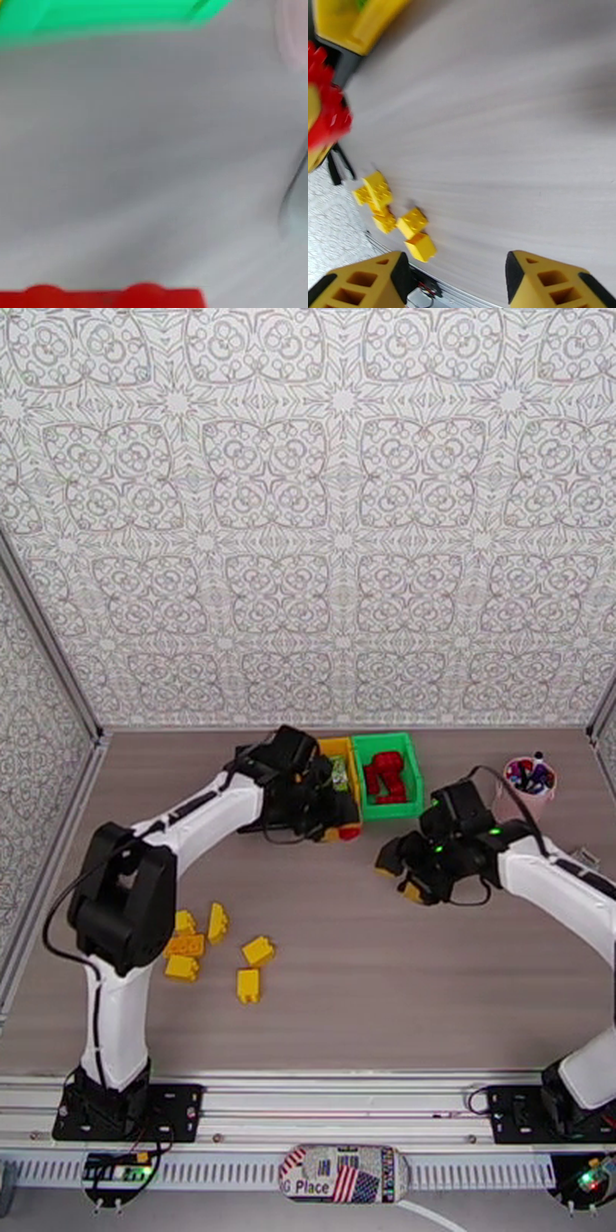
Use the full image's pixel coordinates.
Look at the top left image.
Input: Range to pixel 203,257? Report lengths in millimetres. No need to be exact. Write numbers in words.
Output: three hundred twenty-four millimetres
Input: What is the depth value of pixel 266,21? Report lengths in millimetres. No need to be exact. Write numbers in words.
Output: three hundred thirty-six millimetres
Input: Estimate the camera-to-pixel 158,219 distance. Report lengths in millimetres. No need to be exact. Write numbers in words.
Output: two hundred seventy-one millimetres
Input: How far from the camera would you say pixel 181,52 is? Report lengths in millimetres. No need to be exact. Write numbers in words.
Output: two hundred fifty-nine millimetres
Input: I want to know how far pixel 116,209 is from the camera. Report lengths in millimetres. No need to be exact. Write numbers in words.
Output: two hundred thirty-nine millimetres
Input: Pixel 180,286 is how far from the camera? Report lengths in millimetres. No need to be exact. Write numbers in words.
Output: three hundred seven millimetres
